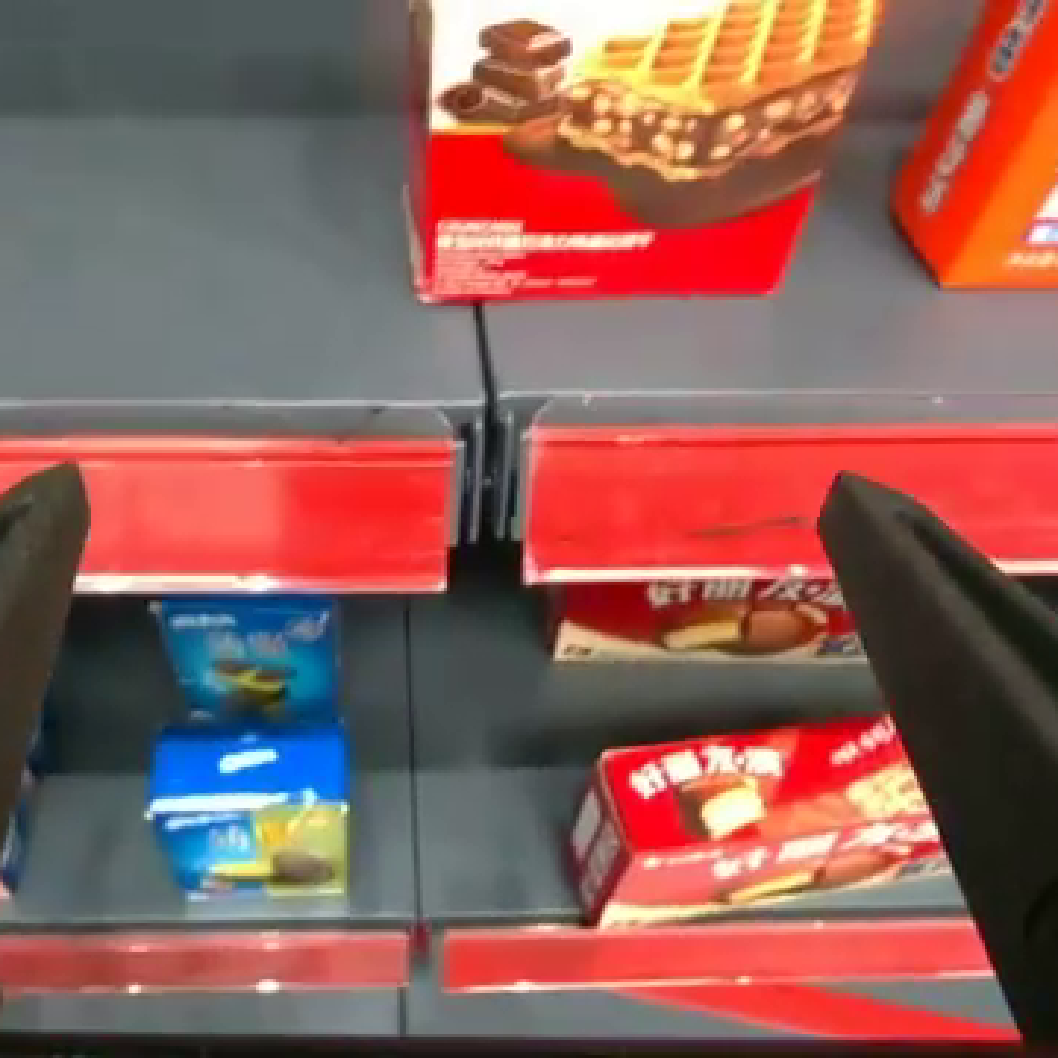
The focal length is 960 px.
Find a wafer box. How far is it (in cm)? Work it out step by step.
Location: (627, 121)
Edge pixels: (418, 149), (827, 149)
Size in pixels = 827 - 418 = 409 px
Actual size ≈ 10.1 cm
Depth = focal length × actual size / size in pixels = 960 × 10.1 / 409 = 23.7 cm
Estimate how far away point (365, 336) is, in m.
0.26
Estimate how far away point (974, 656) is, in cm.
9.1
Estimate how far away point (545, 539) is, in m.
0.25
